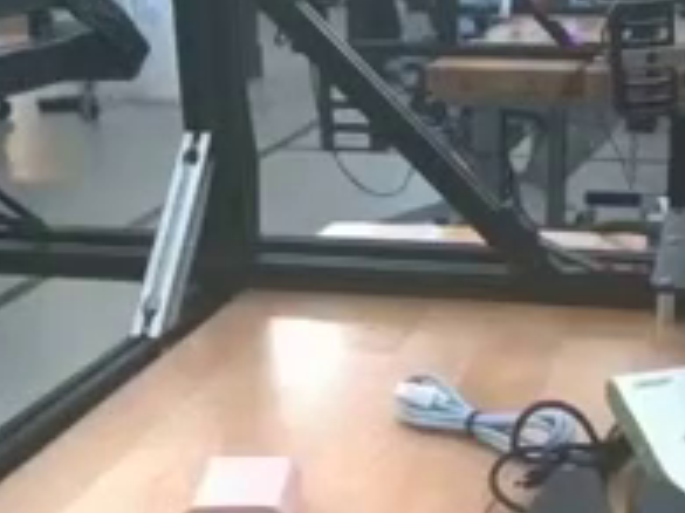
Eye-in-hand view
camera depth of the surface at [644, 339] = 70 cm
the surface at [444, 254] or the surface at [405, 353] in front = The surface at [405, 353]
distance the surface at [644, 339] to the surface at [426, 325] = 14 cm
